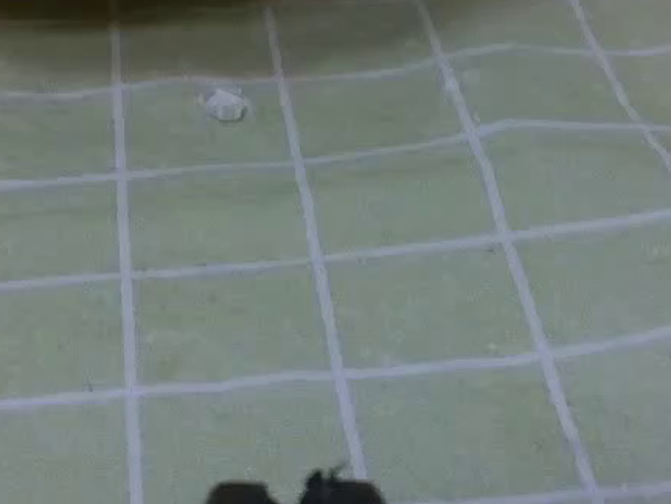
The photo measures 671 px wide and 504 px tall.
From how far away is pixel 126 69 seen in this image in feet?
1.327

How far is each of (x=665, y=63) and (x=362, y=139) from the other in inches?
3.74

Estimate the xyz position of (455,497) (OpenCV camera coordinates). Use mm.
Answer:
(25, 51, 294)

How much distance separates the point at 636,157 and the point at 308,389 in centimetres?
11.9

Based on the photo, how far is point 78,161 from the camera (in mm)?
374

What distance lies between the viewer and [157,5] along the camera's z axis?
430 millimetres

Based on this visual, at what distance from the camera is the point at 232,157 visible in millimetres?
376

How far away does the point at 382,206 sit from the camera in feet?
1.186

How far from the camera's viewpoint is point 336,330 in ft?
1.078

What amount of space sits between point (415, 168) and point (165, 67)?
8.5 centimetres

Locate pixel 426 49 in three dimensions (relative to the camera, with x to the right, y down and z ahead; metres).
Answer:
(0.027, -0.060, 0.414)

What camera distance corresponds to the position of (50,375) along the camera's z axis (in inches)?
12.43

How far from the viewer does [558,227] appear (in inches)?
14.00

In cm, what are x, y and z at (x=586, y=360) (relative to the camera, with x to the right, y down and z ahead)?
(5.7, 2.5, 32.3)

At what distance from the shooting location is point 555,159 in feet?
1.233

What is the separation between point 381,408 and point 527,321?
44 mm
